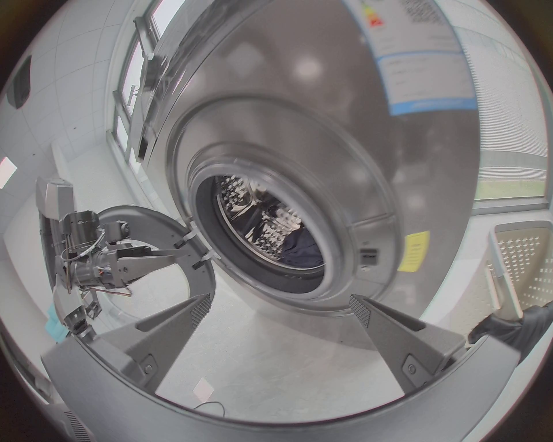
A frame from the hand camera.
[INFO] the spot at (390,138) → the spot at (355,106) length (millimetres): 31
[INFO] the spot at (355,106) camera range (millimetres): 75
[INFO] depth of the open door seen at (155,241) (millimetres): 307
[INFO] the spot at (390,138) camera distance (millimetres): 76
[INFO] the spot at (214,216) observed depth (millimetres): 354
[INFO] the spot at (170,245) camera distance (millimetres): 326
